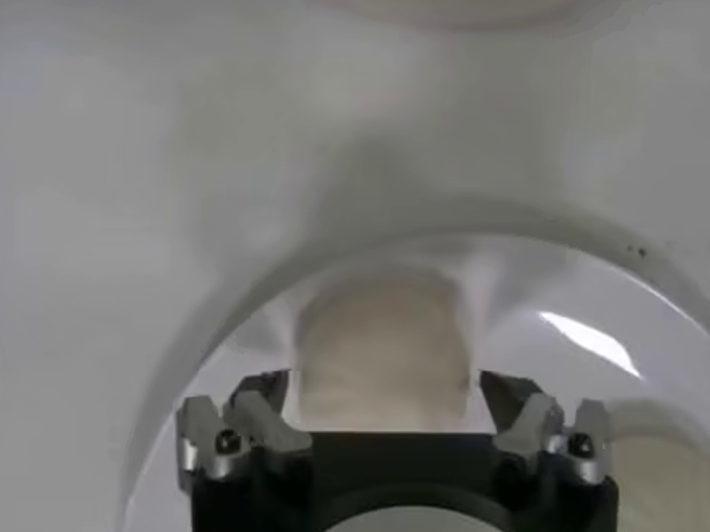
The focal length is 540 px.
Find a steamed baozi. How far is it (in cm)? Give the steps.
Pixel: (383, 345)
Edges: (297, 348), (469, 348)
Apparent size = 469 - 297 = 172 px
Actual size: about 8.2 cm
Distance = focal length * actual size / apparent size = 540 * 8.2 / 172 = 25.7 cm
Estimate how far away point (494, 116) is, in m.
0.280
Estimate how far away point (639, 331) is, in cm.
26.6
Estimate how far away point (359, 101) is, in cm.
27.6
